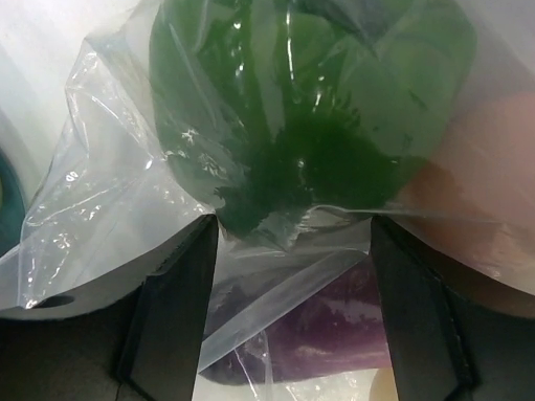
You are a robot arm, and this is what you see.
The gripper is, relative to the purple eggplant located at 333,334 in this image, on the left.
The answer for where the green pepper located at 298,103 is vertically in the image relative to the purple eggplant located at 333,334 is up.
